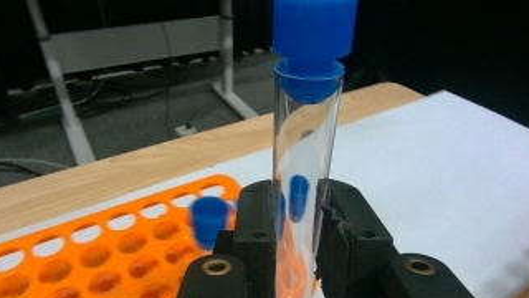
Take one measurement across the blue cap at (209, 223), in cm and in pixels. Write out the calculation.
Physical size ≈ 1.7 cm
Edge pixels: (192, 223), (225, 223)
Apparent size = 225 - 192 = 33 px
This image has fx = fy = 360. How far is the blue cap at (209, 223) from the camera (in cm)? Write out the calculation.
Depth = focal length × physical size / apparent size = 360 × 1.7 / 33 = 18.5 cm
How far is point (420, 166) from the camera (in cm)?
39.3
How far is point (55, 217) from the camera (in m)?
0.333
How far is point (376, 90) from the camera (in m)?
0.585
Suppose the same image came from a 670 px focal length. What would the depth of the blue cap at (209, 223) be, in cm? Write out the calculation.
Depth = focal length × physical size / apparent size = 670 × 1.7 / 33 = 34.5 cm
